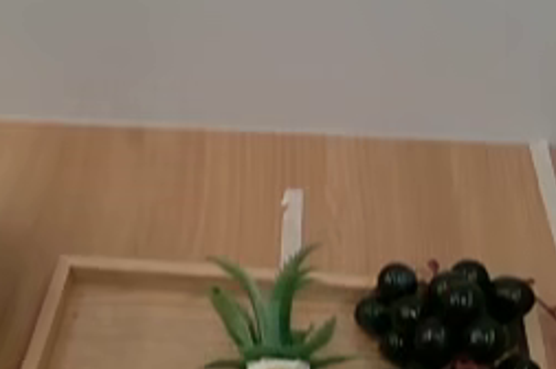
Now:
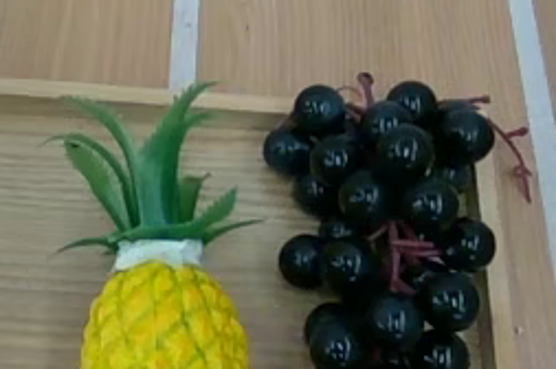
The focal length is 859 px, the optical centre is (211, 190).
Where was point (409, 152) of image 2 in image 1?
[466, 300]
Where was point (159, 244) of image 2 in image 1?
[277, 362]
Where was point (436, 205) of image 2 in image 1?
[489, 337]
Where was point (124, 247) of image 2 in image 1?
[251, 364]
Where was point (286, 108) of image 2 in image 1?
[371, 283]
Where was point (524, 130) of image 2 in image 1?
out of view
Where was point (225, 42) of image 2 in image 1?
[323, 245]
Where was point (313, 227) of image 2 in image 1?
out of view
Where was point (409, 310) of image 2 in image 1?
out of view
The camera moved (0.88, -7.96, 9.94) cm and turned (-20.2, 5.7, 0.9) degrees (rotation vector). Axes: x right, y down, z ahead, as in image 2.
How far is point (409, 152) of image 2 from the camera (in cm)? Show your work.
Same point in image 1: (466, 300)
Lens distortion: small
With the camera's turn undone = (466, 300) rotated by (20.2, -5.7, -0.9) degrees = (378, -9)
Shift in y = -9 − 152 = -161 px
Pixels from centre = -9 − 190 = -199 px
Depth = (focal length × move down − pixels from centre × move ahead) / shift = (859 × (-7.96) − (-199) × 9.94) / (-161) = (-6837.64 − (-1978.06)) / (-161) = -4859.58 / (-161) = 30.2 cm
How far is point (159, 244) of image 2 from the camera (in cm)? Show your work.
Same point in image 1: (277, 362)
Lens distortion: small
With the camera's turn undone = (277, 362) rotated by (20.2, -5.7, -0.9) degrees = (191, 55)
Shift in y = 55 − 244 = -189 px
Pixels from centre = 55 − 190 = -135 px
Depth = (focal length × move down − pixels from centre × move ahead) / shift = (859 × (-7.96) − (-135) × 9.94) / (-189) = (-6837.64 − (-1341.9)) / (-189) = -5495.74 / (-189) = 29.1 cm
